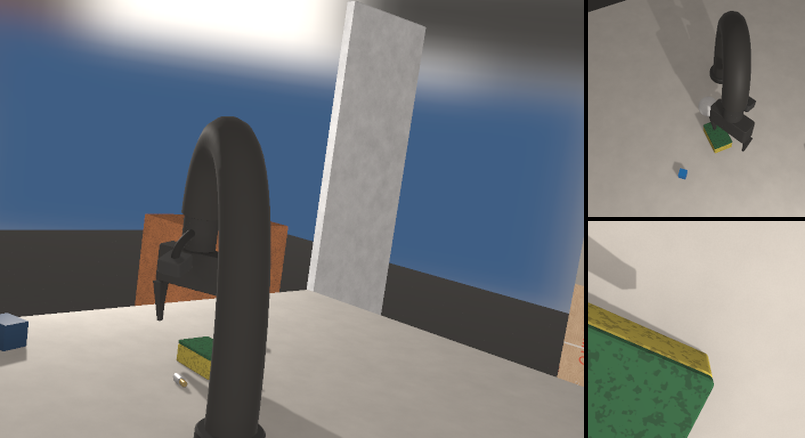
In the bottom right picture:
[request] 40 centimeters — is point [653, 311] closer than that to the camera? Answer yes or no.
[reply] yes
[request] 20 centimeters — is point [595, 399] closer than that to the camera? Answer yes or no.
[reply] yes
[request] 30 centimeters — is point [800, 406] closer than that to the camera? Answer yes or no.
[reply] yes
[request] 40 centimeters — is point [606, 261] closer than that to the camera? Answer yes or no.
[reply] yes
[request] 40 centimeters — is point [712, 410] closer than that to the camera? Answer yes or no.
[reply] yes
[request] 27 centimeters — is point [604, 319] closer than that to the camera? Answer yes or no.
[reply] yes
